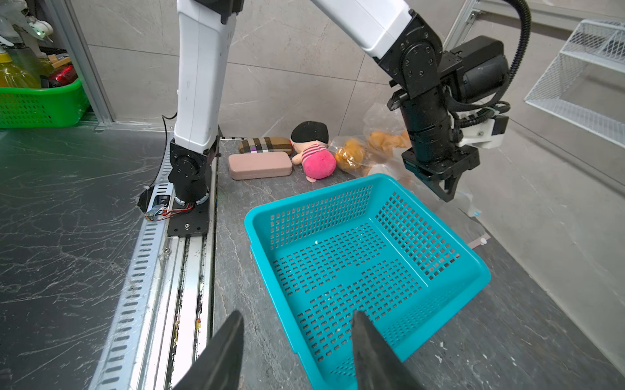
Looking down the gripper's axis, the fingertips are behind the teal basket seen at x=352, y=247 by 32 centimeters.
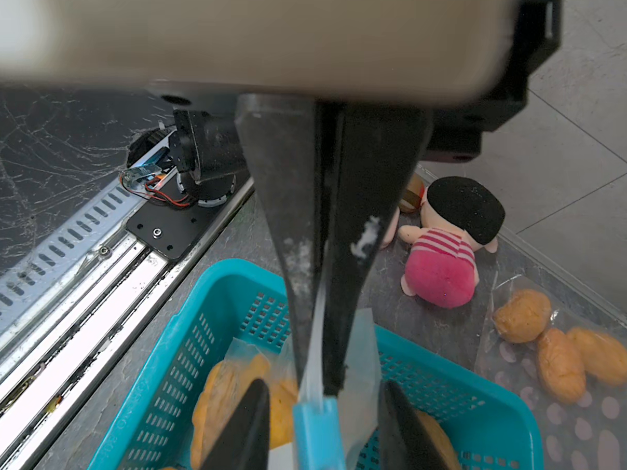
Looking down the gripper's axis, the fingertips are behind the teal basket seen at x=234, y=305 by 19 centimeters.
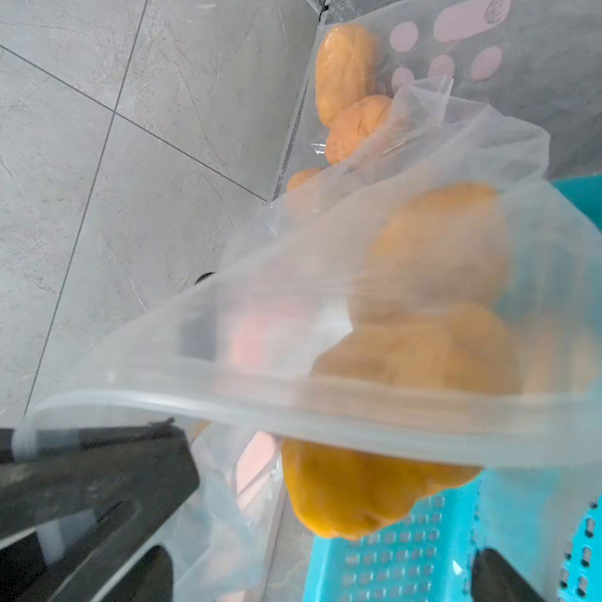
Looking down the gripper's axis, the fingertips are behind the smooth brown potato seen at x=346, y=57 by 39 centimeters.
